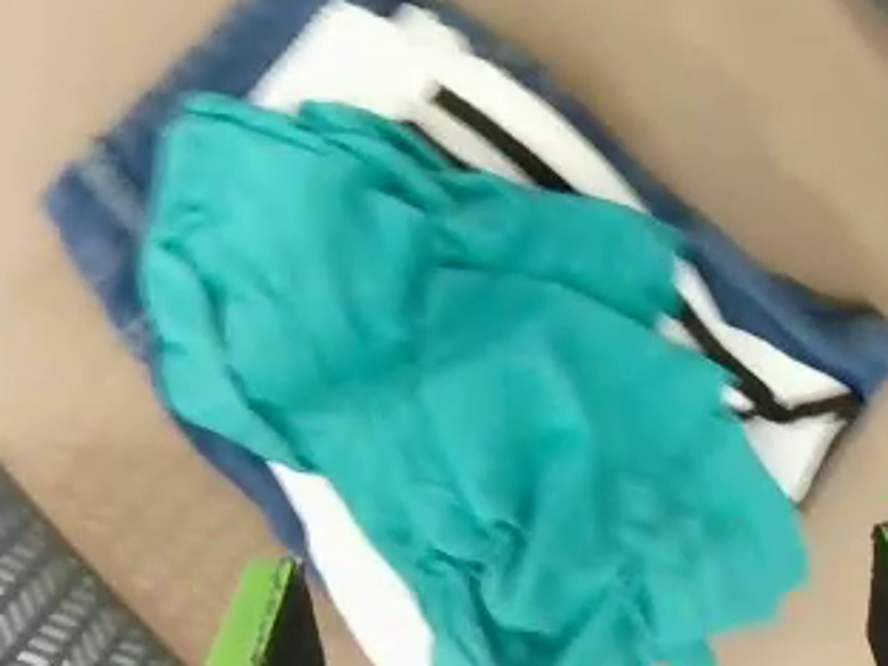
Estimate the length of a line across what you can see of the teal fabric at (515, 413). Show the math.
True size ~ 27.9 cm
Edges: (207, 97), (725, 629)
Size in the image = sqrt((725 - 207)**2 + (629 - 97)**2) = 743 px
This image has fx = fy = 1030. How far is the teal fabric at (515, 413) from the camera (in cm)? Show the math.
Depth = focal length * true size / size in the image = 1030 * 27.9 / 743 = 38.7 cm
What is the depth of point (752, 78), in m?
0.409
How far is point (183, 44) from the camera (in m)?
0.408
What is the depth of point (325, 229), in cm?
34.1
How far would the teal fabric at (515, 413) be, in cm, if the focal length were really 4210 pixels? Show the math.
Depth = focal length * true size / size in the image = 4210 * 27.9 / 743 = 158.1 cm
